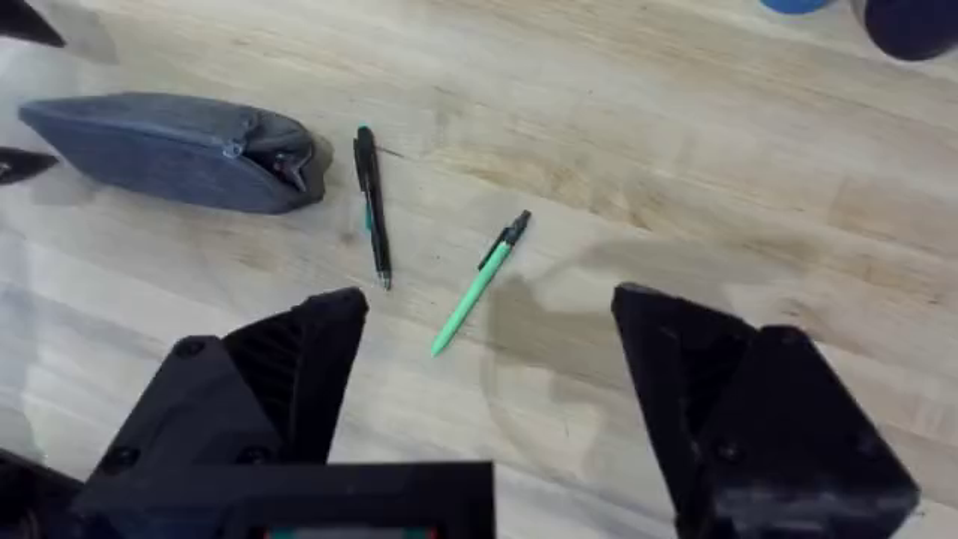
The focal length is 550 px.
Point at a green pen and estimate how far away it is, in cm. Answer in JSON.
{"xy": [511, 234], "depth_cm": 45.8}
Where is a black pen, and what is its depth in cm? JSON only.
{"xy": [364, 142], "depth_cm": 47.4}
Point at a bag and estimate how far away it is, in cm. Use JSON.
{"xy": [195, 150], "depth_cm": 42.0}
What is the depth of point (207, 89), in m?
0.504
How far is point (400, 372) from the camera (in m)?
0.475
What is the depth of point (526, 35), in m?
0.469
